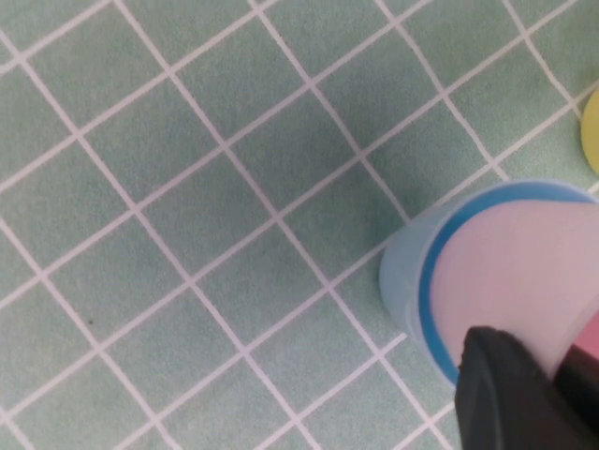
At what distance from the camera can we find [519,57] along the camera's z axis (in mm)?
279

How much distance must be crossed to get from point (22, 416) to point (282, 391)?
117mm

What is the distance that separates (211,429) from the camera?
0.26 meters

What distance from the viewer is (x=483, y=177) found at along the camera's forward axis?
0.28 meters

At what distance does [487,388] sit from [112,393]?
0.683 ft

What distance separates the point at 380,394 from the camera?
0.27 m

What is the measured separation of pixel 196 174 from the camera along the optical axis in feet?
0.89

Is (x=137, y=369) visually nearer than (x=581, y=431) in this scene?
No

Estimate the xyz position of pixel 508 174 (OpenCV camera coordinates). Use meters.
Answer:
(0.104, -0.027, 0.276)

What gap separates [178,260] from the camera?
0.27 metres

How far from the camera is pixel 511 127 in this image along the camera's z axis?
277 mm

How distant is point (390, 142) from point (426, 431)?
0.14 m

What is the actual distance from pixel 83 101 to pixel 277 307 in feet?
0.44

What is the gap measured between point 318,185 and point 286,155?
21 millimetres

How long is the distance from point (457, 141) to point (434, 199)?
0.03m

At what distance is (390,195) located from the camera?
0.27m

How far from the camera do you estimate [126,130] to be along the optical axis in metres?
0.27

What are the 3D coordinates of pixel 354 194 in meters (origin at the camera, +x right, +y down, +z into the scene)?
(0.029, -0.018, 0.272)

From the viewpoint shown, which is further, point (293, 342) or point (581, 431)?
point (293, 342)

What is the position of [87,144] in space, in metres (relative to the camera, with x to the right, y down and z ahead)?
(-0.097, -0.040, 0.268)
